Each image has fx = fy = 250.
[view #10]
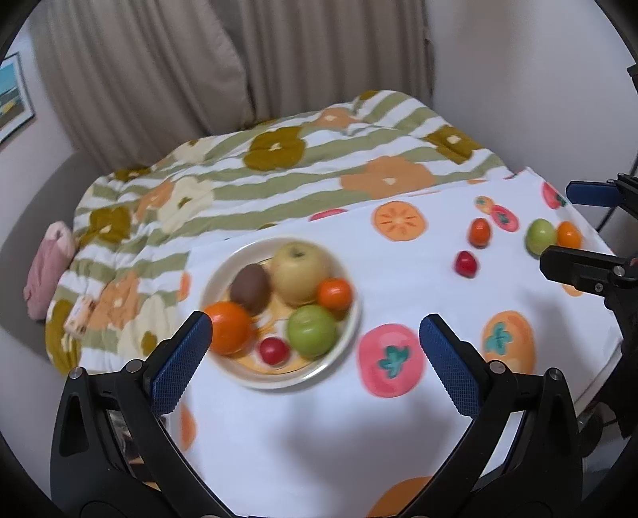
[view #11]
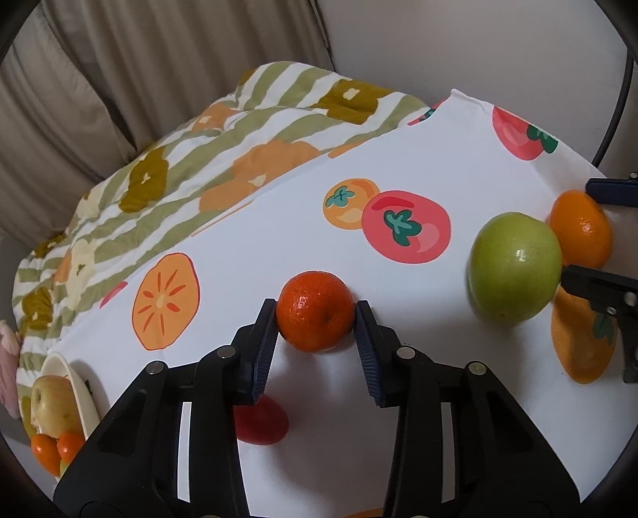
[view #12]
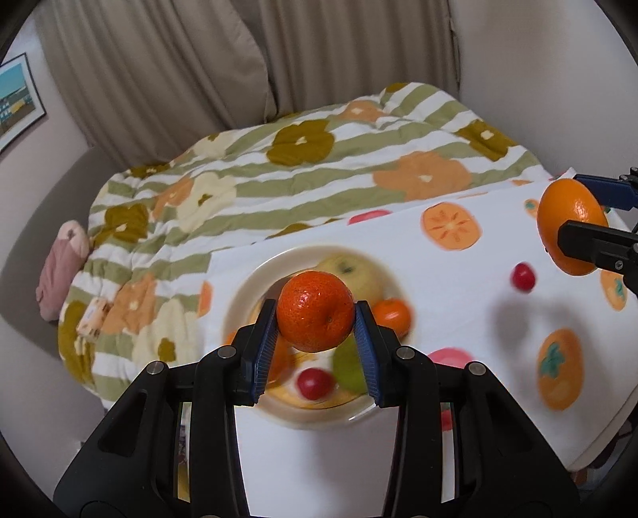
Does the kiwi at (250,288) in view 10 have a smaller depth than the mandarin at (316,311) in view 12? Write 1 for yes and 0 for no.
0
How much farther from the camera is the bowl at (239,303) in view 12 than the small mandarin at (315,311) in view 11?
16.1 centimeters
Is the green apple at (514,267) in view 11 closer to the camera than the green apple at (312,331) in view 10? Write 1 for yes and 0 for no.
1
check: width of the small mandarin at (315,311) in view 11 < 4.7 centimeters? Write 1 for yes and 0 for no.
1
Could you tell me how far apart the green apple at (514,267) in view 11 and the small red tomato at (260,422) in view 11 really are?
13.3 centimeters
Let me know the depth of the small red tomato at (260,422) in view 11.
8.8 centimeters
